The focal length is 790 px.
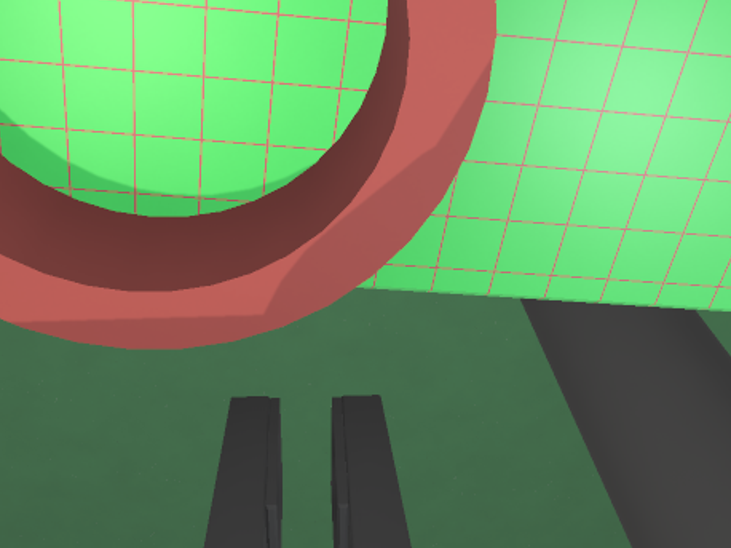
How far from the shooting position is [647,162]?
0.147 meters

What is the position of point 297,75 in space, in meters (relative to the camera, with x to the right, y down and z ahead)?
(-0.011, -0.033, 0.131)

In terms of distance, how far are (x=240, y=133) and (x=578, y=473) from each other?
122.2cm

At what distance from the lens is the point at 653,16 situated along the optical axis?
131 millimetres

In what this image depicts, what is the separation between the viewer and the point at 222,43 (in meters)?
0.126

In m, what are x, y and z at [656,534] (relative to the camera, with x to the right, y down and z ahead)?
(0.127, 0.113, 0.362)

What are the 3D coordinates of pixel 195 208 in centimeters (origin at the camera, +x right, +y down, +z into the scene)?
(-3.1, -1.2, 14.3)

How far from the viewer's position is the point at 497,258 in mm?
155

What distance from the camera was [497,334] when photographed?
1.091 m

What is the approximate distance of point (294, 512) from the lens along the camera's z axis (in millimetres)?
1253

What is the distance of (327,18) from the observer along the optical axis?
0.126 metres

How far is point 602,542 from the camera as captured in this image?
135.7 cm

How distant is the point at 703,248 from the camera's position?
15.9 cm
